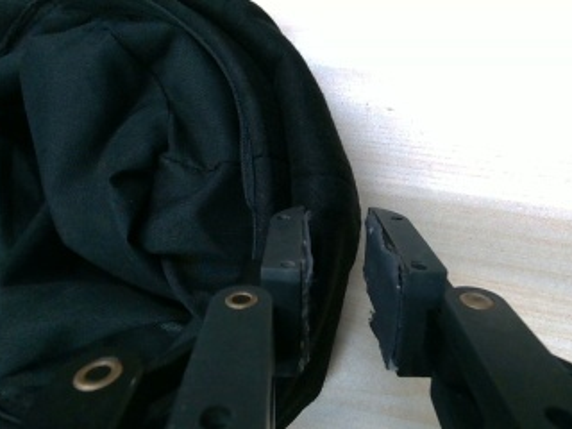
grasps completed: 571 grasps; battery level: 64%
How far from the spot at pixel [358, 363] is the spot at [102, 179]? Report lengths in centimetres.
12.2 centimetres.
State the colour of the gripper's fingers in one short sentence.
The gripper's fingers are black.
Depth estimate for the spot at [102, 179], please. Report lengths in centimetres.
14.1 centimetres.
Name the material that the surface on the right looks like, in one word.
Wood
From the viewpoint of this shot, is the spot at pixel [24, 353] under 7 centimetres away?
No.
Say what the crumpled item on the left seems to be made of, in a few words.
Woven fabric
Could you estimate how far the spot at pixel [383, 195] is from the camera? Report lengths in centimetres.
16.5 centimetres.
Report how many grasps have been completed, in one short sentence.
571 grasps have been completed.
